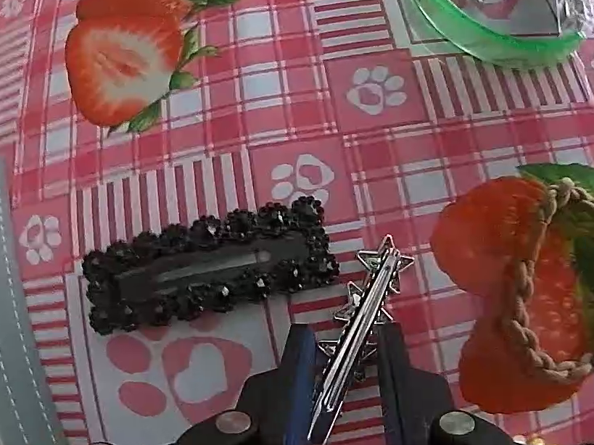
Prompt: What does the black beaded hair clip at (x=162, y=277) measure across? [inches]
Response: 1.1 in

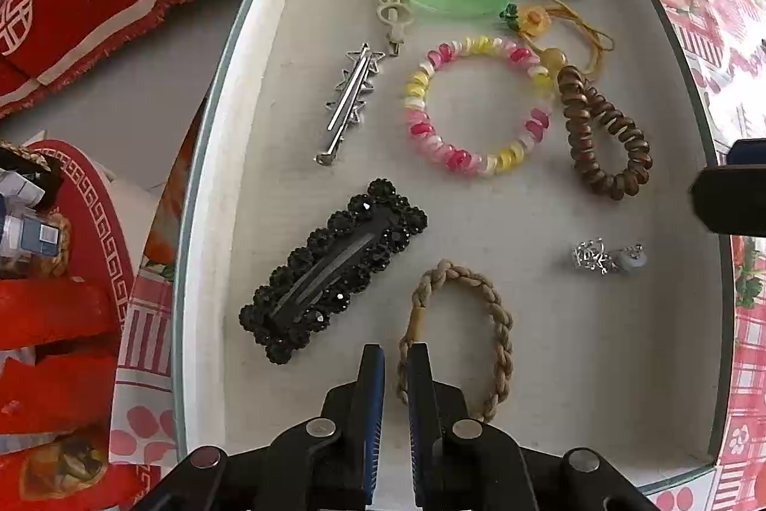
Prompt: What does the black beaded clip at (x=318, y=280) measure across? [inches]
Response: 1.0 in

